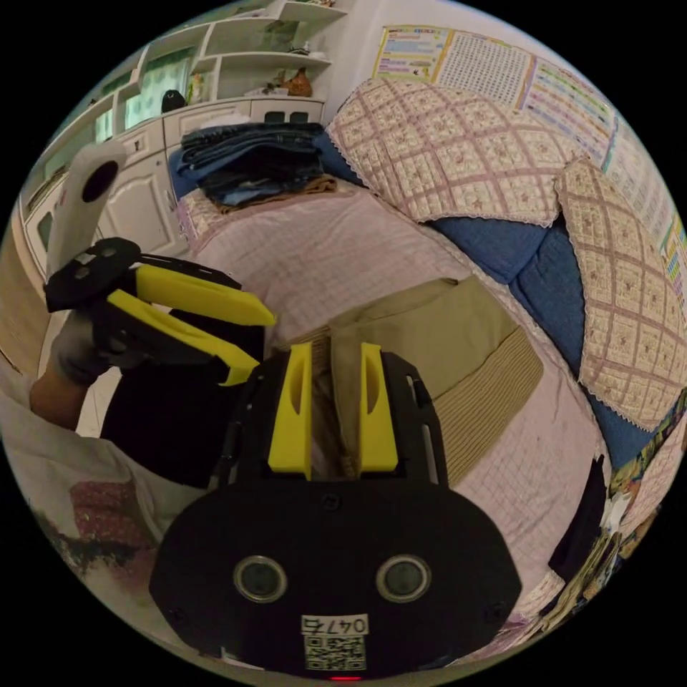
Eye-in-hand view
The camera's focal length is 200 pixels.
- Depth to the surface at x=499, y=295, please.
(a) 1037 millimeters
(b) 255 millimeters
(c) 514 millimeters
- c
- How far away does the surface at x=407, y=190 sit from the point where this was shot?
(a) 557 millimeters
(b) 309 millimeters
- a
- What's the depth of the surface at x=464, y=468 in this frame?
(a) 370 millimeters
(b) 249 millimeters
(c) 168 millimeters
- b
